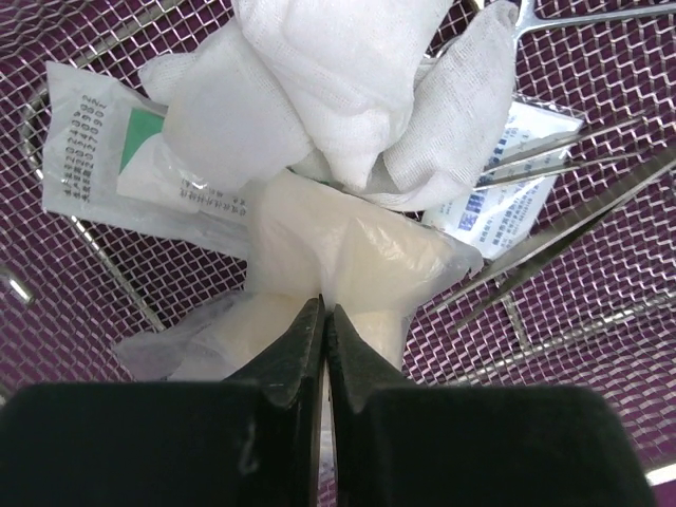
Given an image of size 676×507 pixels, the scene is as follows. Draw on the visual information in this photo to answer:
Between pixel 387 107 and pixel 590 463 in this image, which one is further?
pixel 387 107

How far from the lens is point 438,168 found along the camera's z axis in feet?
0.490

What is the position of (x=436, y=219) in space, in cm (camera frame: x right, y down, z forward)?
(4.5, -1.6, 17.5)

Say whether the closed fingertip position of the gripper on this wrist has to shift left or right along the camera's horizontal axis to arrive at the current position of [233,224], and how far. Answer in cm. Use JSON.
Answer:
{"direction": "left", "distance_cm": 3.8}

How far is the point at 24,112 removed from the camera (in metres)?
0.161

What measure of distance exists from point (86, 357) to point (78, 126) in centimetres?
9.6

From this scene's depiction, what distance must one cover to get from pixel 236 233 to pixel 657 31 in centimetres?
17.6

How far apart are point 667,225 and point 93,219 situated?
24.7 centimetres

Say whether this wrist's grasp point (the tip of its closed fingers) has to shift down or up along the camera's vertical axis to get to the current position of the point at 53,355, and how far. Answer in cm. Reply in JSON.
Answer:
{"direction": "down", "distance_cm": 2.1}

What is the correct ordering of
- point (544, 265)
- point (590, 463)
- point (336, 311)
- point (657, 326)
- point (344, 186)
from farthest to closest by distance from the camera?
point (657, 326) > point (544, 265) > point (344, 186) > point (336, 311) > point (590, 463)

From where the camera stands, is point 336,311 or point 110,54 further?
point 110,54

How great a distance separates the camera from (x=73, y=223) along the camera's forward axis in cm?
17.9

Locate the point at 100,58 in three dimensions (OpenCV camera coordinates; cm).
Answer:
(-8.6, -7.4, 15.3)

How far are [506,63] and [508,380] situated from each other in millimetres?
154

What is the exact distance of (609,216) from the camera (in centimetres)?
17.7

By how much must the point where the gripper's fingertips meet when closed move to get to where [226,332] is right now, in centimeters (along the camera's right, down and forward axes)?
(-3.7, 1.0, 0.7)

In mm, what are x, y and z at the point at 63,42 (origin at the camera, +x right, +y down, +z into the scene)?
(-98, -79, 151)

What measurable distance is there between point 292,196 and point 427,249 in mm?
51

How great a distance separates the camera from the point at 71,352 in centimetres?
17.1

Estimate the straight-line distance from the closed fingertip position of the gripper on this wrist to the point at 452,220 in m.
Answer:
0.068

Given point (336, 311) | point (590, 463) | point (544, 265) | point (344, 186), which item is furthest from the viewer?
point (544, 265)

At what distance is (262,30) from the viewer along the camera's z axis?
124 millimetres

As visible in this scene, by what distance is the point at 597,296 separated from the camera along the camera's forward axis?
0.194 meters

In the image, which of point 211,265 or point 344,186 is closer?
point 344,186

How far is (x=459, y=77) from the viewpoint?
0.141 metres

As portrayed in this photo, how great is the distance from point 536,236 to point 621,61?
0.072 m

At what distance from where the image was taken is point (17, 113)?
161mm
